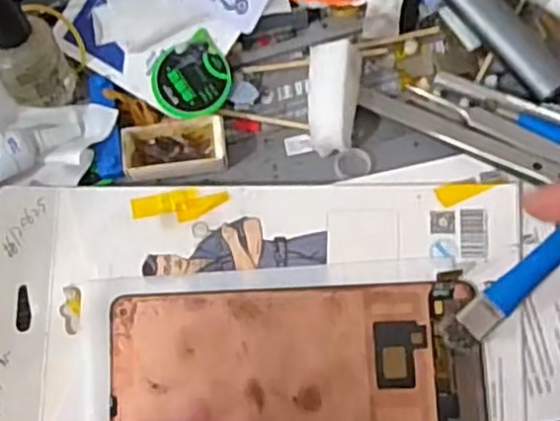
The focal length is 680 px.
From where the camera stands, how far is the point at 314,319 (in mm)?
297

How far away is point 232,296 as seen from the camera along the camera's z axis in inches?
11.82

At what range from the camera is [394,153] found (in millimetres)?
332

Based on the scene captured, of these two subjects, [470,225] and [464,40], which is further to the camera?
[464,40]

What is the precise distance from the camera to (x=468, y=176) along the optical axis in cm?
32.1

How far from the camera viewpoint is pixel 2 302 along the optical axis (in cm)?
29.3

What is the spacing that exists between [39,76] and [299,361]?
0.587 ft

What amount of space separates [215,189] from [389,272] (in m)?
0.086

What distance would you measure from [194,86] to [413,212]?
11.7 cm

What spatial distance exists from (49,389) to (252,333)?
9.6 cm

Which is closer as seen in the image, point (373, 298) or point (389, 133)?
point (373, 298)

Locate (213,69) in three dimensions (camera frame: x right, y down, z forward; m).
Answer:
(-0.033, -0.066, 0.334)

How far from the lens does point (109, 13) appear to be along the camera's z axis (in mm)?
338

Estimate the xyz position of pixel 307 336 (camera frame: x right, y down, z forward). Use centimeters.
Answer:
(1.1, 5.5, 29.5)

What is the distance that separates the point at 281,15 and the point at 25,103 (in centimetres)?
13.1

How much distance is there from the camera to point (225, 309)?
0.298 metres

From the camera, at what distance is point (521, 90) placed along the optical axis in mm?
340

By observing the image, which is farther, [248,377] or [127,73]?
[127,73]

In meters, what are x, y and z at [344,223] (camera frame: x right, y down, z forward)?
(0.027, 0.007, 0.313)

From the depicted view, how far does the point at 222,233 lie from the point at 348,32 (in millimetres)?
117

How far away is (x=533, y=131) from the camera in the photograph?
1.052ft
